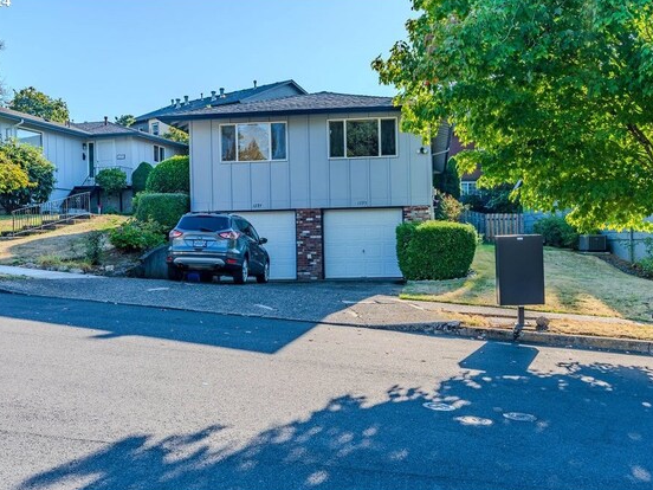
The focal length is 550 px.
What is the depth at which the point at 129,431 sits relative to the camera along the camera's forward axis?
4.01 metres

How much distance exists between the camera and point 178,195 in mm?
18183

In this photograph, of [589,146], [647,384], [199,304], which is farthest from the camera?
[199,304]

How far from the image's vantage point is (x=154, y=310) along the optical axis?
9282 mm

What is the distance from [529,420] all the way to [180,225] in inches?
377

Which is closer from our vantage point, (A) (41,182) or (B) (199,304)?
(B) (199,304)

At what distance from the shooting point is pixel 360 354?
679cm

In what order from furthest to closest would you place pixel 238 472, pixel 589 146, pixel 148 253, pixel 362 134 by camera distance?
1. pixel 362 134
2. pixel 148 253
3. pixel 589 146
4. pixel 238 472

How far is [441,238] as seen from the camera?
14.8m

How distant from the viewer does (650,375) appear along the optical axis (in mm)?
6353

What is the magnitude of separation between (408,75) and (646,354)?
5.25m

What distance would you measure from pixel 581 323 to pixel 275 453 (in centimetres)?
739

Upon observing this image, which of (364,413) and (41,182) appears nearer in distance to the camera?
(364,413)

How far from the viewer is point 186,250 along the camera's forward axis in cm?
1244

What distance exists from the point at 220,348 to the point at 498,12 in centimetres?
530

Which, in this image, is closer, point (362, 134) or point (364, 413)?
point (364, 413)

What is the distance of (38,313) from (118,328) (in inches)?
70.6

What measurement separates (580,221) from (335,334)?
16.5ft

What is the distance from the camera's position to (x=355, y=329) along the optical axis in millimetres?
8513

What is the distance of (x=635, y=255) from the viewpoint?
755 inches

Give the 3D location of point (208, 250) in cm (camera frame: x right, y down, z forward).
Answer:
(-265, 12, 1240)

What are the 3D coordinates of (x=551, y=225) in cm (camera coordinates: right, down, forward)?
(973, -84, 2352)

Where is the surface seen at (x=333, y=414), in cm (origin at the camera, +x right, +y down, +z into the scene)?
(5, 140, 451)
